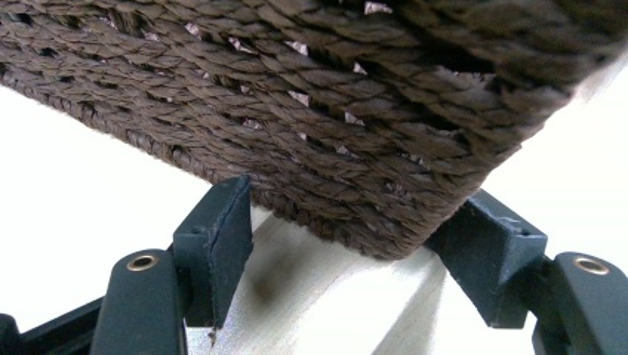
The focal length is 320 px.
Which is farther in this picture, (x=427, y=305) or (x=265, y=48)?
(x=427, y=305)

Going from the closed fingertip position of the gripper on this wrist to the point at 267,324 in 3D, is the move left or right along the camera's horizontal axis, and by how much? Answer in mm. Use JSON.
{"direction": "left", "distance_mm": 24}

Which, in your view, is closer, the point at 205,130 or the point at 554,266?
the point at 554,266

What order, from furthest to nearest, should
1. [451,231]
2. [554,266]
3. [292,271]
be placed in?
1. [292,271]
2. [451,231]
3. [554,266]

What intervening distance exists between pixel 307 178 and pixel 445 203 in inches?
1.21

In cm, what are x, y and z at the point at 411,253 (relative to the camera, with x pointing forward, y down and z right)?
(9.1, 2.2, 2.7)

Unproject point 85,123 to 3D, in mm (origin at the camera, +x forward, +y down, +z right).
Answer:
(113, -19, -81)

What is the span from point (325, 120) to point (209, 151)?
4.1 centimetres

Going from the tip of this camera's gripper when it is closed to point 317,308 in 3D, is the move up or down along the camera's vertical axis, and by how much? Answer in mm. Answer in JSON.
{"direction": "down", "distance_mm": 33}

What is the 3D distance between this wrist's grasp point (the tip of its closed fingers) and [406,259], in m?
0.03

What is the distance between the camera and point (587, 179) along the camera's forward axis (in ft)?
0.40

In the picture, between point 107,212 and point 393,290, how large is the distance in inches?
3.55

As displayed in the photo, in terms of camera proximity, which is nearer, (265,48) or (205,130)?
(265,48)

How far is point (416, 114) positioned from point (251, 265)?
62 millimetres

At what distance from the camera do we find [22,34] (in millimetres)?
91

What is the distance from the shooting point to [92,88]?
0.316ft

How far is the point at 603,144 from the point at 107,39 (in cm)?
17.5

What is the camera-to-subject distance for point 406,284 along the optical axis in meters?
0.09

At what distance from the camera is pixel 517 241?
0.06 m

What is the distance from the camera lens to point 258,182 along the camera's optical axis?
8.9cm

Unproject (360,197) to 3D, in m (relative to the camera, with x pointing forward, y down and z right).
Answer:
(0.074, 0.005, 0.011)

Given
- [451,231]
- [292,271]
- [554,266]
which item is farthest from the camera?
[292,271]

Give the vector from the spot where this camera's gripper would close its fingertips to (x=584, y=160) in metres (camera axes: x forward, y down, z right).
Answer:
(0.011, -0.014, 0.096)

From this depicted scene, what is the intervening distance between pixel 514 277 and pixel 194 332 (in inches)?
2.94

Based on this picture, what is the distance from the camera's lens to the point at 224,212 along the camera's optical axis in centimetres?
7.0

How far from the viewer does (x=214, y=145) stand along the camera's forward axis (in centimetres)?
8.7

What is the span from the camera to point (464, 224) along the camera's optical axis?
0.08m
